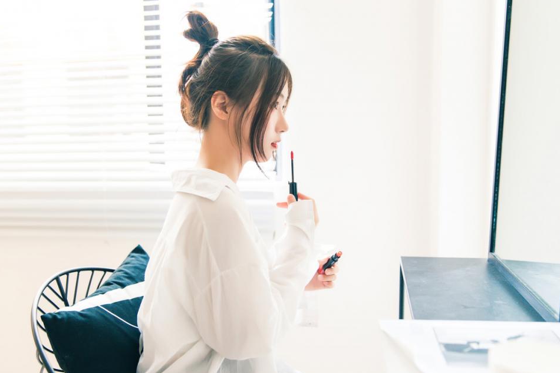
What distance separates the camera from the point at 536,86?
0.95 metres

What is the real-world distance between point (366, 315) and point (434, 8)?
1074 mm

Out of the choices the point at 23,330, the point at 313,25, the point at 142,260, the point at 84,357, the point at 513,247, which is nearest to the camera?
the point at 84,357

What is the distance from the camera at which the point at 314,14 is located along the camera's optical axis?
1.60 m

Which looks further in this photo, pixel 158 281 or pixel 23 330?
pixel 23 330

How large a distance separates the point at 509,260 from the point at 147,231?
126 centimetres

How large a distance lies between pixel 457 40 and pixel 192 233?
1.06 meters

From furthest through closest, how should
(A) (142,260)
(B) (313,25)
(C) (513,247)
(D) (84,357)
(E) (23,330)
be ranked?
(E) (23,330) > (B) (313,25) > (A) (142,260) > (C) (513,247) > (D) (84,357)

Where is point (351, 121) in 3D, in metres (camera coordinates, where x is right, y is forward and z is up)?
(0.25, 1.63, 0.22)

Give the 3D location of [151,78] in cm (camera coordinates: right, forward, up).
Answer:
(-48, 178, 40)

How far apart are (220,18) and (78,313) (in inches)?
45.5

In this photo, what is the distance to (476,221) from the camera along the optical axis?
1495 millimetres

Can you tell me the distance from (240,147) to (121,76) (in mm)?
972

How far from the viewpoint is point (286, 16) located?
1.61 metres

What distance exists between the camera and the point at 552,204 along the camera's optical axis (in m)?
0.86

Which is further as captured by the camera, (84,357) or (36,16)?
(36,16)

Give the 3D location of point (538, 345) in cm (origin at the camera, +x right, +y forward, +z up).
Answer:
(24, 45, -15)

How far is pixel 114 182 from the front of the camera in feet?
5.94

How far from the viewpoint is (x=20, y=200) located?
187 centimetres

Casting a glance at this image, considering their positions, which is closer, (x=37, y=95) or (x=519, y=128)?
(x=519, y=128)

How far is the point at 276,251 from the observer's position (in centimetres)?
109

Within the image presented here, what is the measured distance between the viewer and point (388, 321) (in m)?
0.81

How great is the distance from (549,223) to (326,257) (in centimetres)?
53
